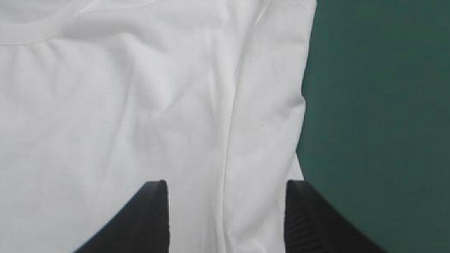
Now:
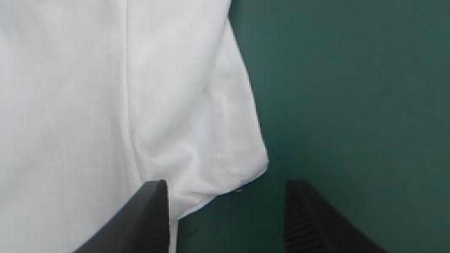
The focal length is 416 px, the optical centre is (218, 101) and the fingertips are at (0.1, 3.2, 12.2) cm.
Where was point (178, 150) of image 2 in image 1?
[253, 244]
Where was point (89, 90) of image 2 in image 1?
[193, 193]
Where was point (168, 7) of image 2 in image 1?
[256, 139]
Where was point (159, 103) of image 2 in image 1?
[245, 205]
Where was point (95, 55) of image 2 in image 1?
[201, 168]
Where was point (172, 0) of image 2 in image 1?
[260, 135]
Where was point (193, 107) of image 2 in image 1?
[267, 212]
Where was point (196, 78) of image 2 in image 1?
[271, 190]
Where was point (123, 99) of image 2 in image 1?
[220, 200]
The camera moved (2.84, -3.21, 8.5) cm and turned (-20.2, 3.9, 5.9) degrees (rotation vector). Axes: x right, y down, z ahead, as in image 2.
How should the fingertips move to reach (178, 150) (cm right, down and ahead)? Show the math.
In image 1: (253, 244)
Lens distortion: small
Without the rotation = (253, 244) rotated by (20.2, -3.9, -5.9) degrees = (230, 89)
Parallax in y = 89 - 150 = -61 px
Pixels from centre = 89 - 101 = -12 px
Depth = (focal length · move down - pixels from centre · move ahead) / parallax = (416 · (-3.21) - (-12) · 8.5) / (-61) = (-1335.36 - (-102)) / (-61) = -1233.36 / (-61) = 20.2 cm
Right of the camera = (x - centre x) · depth / focal length = (178 - 218) · 20.2 / 416 = -1.9 cm
Down from the camera = (y - centre y) · depth / focal length = (150 - 101) · 20.2 / 416 = 2.4 cm
Offset = (right, down, depth) - fingertips = (-1.9, 2.4, 20.2) - (0.1, 3.2, 12.2) = (-2.0, -0.8, 8.0) cm
Between the fingers? no
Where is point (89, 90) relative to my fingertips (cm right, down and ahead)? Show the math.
In image 1: (193, 193)
Lens distortion: small
Without the rotation = (193, 193) rotated by (20.2, -3.9, -5.9) degrees = (167, 48)
Parallax in x = 167 - 89 = 78 px
Pixels from centre = 167 - 218 = -51 px
Depth = (focal length · move right - pixels from centre · move ahead) / parallax = (416 · 2.84 - (-51) · 8.5) / 78 = (1181.44 - (-433.5)) / 78 = 1614.94 / 78 = 20.7 cm
Right of the camera = (x - centre x) · depth / focal length = (89 - 218) · 20.7 / 416 = -6.4 cm
Down from the camera = (y - centre y) · depth / focal length = (90 - 101) · 20.7 / 416 = -0.5 cm
Offset = (right, down, depth) - fingertips = (-6.4, -0.5, 20.7) - (0.1, 3.2, 12.2) = (-6.5, -3.7, 8.5) cm
Between the fingers? no
